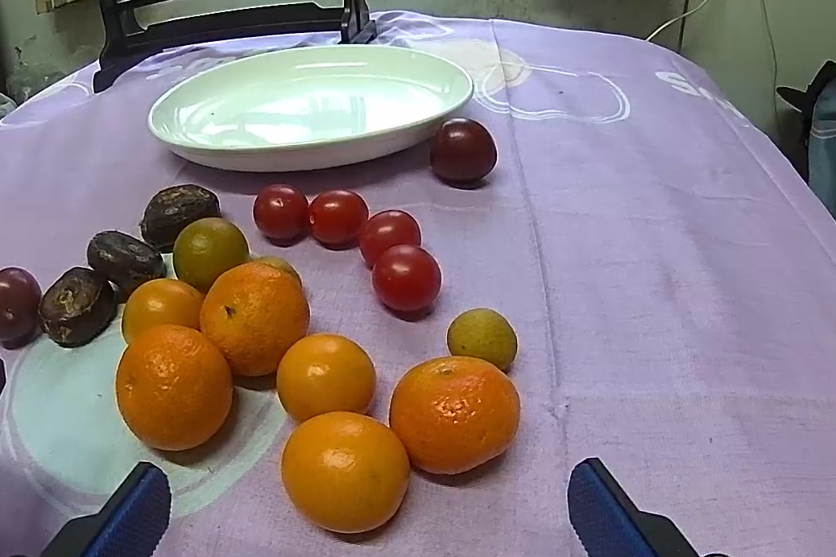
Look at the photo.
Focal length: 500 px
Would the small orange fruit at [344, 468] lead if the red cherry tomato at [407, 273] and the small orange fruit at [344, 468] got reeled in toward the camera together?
Yes.
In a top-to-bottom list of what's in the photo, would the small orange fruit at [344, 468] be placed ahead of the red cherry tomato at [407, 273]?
No.
